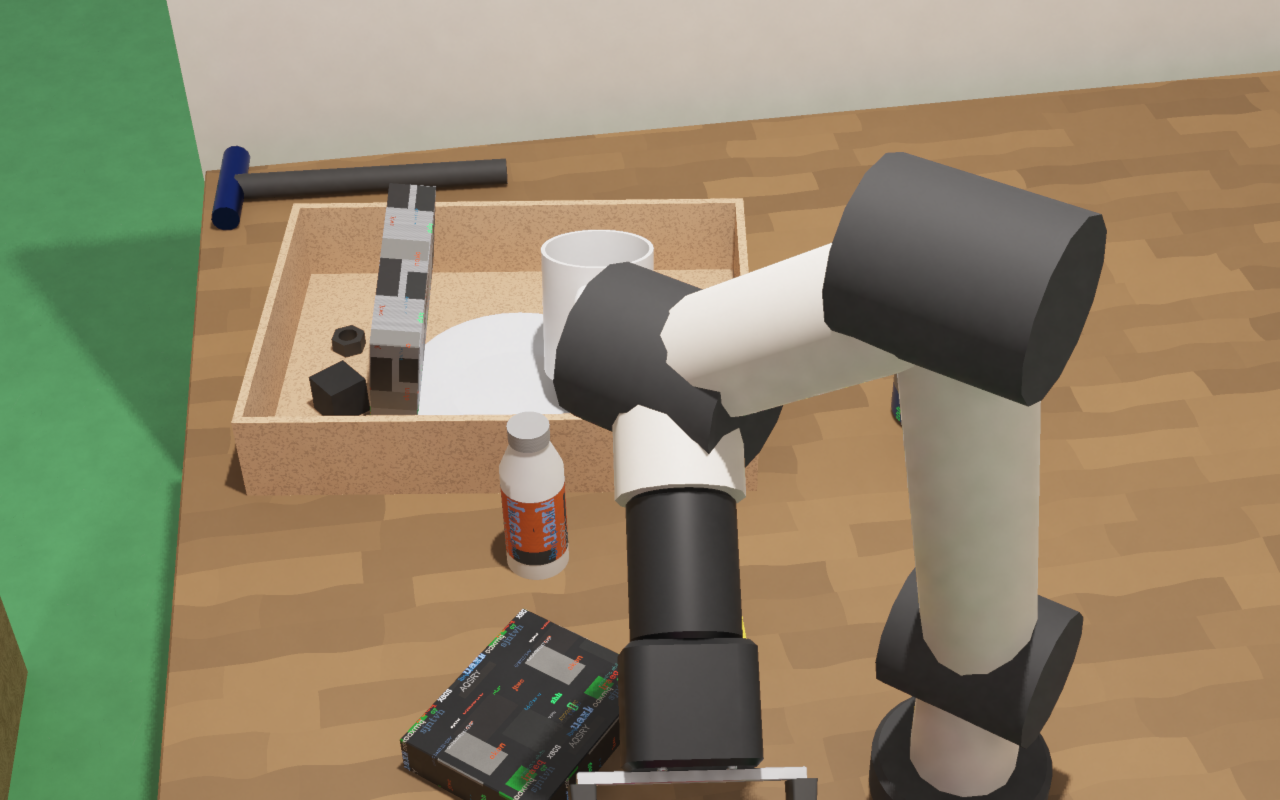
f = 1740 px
So how far away from us is the nut @ (348,341) in this picture?
(A) 0.72 m
(B) 1.49 m
(B) 1.49 m
Which has the lower depth value, the block @ (339,391) or the hammer @ (337,181)?
(A) the hammer
(B) the block
(B) the block
Please tell me the depth of the box @ (402,301) as seen from the camera.
(A) 1.36 m
(B) 5.39 m
(C) 2.71 m
(A) 1.36 m
Please give distance of the hammer @ (337,181) from the block @ (339,391).
(A) 0.23 m
(B) 0.34 m
(B) 0.34 m
